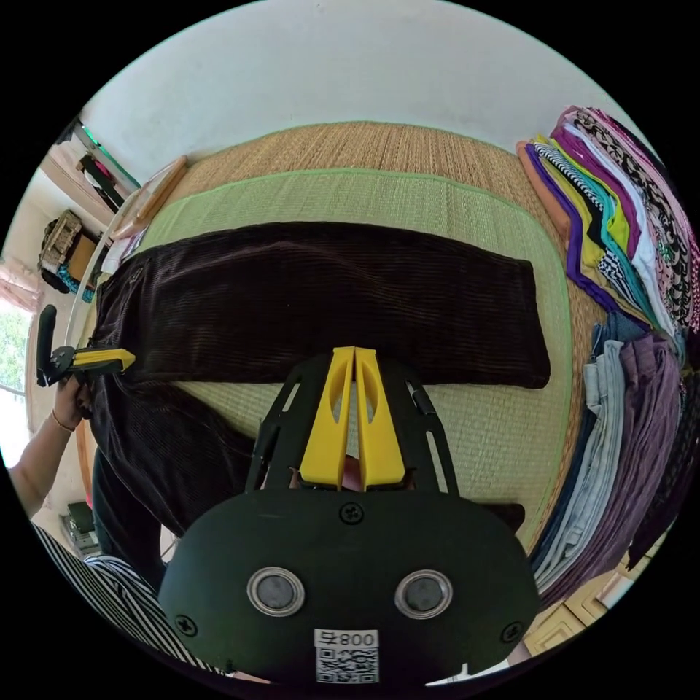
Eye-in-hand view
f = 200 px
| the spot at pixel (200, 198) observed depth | 38.5 centimetres |
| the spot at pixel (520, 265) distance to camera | 22.0 centimetres |
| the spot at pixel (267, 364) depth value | 24.5 centimetres |
